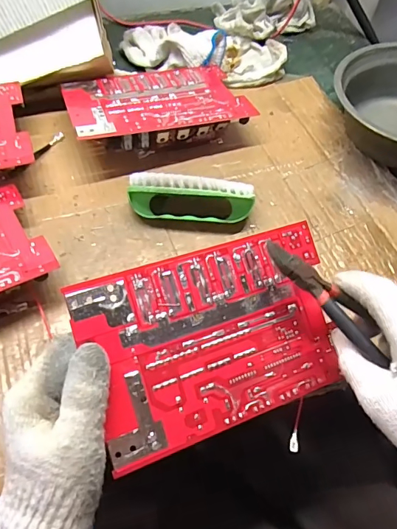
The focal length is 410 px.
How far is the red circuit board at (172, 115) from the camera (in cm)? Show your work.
Edges: (70, 120), (249, 99)
Physical size ~ 20.8 cm
Size in the image = sqrt((249 - 70)**2 + (120 - 99)**2) = 180 px
Distance = focal length * physical size / size in the image = 410 * 20.8 / 180 = 47.4 cm
